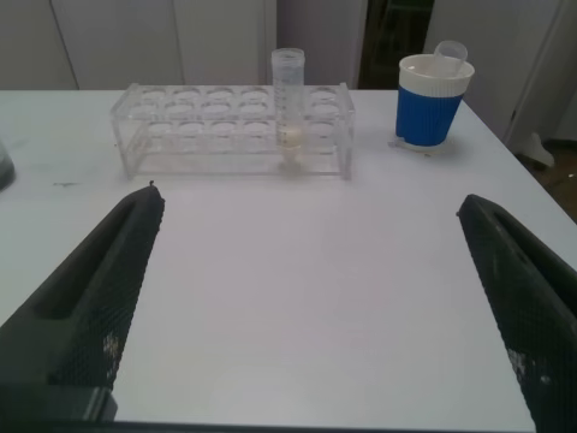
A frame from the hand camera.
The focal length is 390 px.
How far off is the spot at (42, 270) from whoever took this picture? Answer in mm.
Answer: Estimated at 307 millimeters.
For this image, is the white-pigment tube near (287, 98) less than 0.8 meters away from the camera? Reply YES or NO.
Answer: YES
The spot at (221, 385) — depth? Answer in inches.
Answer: Maybe 9.3 inches.
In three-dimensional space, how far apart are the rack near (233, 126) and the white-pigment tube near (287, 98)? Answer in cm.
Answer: It comes to 6.2 centimeters.
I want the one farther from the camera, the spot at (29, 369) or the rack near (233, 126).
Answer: The rack near (233, 126) is deeper.
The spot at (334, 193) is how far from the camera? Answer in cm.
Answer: The depth is 39.5 centimeters.
